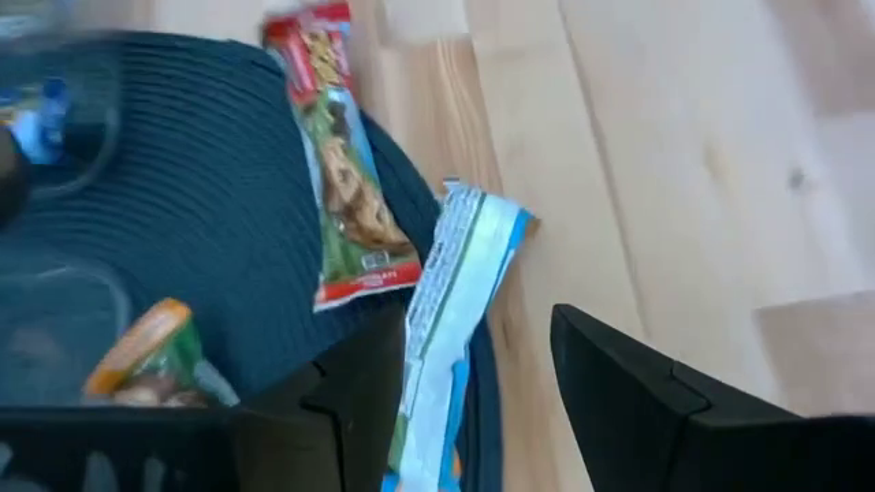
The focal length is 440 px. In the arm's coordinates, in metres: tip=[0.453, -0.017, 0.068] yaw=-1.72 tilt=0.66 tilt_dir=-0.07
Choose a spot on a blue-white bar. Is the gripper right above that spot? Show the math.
Blue-white bar: pixel (458, 295)
Where the gripper would land: (478, 352)
Gap right in the picture ≈ -0.006 m
Gap up in the picture ≈ 0.016 m
Picture right, in the arm's axes = (cos(yaw), sin(yaw)) = (cos(-1.72), sin(-1.72)) = (-0.149, -0.989)
Picture up, in the arm's axes = (-sin(yaw), cos(yaw)) = (0.989, -0.149)
Move = gap right × picture right + gap up × picture up = -0.006 × (-0.149, -0.989) + 0.016 × (0.989, -0.149) = (0.017, 0.004) m
New position = tip + move = (0.453, -0.017) + (0.017, 0.004) = (0.470, -0.013) m
Distance to move = √(0.017² + 0.004²) = 0.017 m
Lined up (within 0.02 m)? 0.017 < 0.02, so yes
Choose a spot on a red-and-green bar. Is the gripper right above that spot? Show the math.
Red-and-green bar: pixel (342, 178)
Where the gripper would land: (478, 352)
Gap right in the picture ≈ -0.050 m
Gap up in the picture ≈ 0.063 m
Picture right, in the arm's axes = (cos(yaw), sin(yaw)) = (cos(-1.72), sin(-1.72)) = (-0.149, -0.989)
Picture up, in the arm's axes = (-sin(yaw), cos(yaw)) = (0.989, -0.149)
Move = gap right × picture right + gap up × picture up = -0.050 × (-0.149, -0.989) + 0.063 × (0.989, -0.149) = (0.070, 0.040) m
New position = tip + move = (0.453, -0.017) + (0.070, 0.040) = (0.523, 0.023) m
Distance to move = √(0.070² + 0.040²) = 0.081 m
Lined up (within 0.02 m)? 0.081 ≥ 0.02, so no
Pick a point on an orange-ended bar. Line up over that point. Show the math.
Orange-ended bar: pixel (148, 347)
Where the gripper would land: (478, 352)
Gap right in the picture ≈ -0.119 m
Gap up in the picture ≈ 0.000 m
Picture right, in the arm's axes = (cos(yaw), sin(yaw)) = (cos(-1.72), sin(-1.72)) = (-0.149, -0.989)
Picture up, in the arm's axes = (-sin(yaw), cos(yaw)) = (0.989, -0.149)
Move = gap right × picture right + gap up × picture up = -0.119 × (-0.149, -0.989) + 0.000 × (0.989, -0.149) = (0.018, 0.118) m
New position = tip + move = (0.453, -0.017) + (0.018, 0.118) = (0.471, 0.101) m
Distance to move = √(0.018² + 0.118²) = 0.119 m
Lined up already (within 0.02 m)? 0.119 ≥ 0.02, so no
